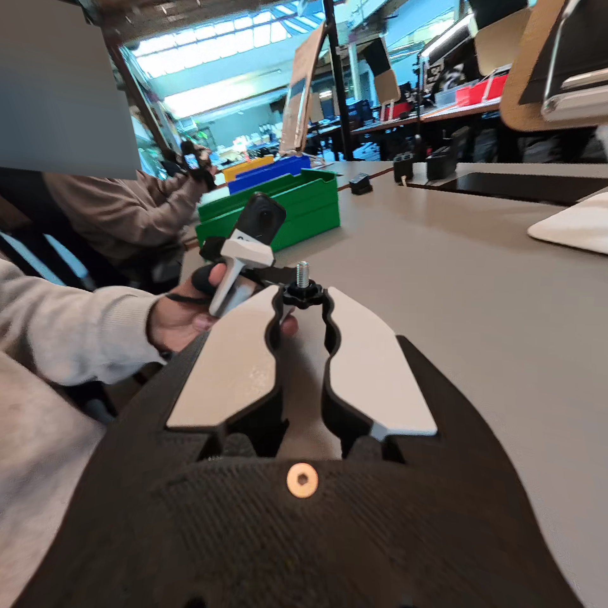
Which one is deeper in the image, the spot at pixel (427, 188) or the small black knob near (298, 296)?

My answer is the spot at pixel (427, 188).

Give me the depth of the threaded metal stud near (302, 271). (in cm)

That's 12.9 cm.

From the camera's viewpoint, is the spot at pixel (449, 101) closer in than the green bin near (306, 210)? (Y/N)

N

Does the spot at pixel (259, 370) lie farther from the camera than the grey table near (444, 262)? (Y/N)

N

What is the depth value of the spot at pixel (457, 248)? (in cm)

It's about 34.8 cm away.

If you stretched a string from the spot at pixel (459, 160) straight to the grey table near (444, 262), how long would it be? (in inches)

That's roughly 97.8 in.

